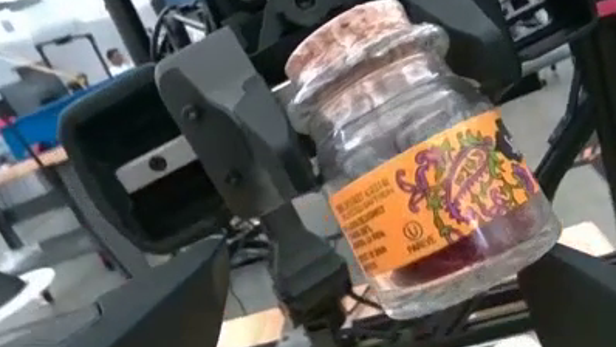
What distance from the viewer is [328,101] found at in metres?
0.102

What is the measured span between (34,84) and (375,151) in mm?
4569

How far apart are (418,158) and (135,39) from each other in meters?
0.986

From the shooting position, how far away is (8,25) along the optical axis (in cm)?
445.6

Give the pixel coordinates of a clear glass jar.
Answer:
(429, 209)

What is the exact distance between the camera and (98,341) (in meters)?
0.064

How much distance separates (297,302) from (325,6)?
41.8cm

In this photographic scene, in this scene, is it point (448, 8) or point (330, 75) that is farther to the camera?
point (448, 8)

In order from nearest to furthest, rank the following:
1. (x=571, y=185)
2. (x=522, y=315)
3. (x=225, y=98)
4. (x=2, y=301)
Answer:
1. (x=225, y=98)
2. (x=522, y=315)
3. (x=2, y=301)
4. (x=571, y=185)

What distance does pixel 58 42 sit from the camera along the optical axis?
4474 millimetres

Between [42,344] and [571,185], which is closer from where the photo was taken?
[42,344]

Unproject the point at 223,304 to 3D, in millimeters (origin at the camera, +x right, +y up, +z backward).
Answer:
(-17, -27, -104)

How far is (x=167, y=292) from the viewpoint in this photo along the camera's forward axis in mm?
78

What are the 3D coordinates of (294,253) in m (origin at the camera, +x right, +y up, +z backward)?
(-0.014, -0.087, -0.551)

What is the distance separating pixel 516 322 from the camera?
539mm

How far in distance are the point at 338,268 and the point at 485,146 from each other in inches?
18.67

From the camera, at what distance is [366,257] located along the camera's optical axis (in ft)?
0.336

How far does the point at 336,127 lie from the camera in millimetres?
101
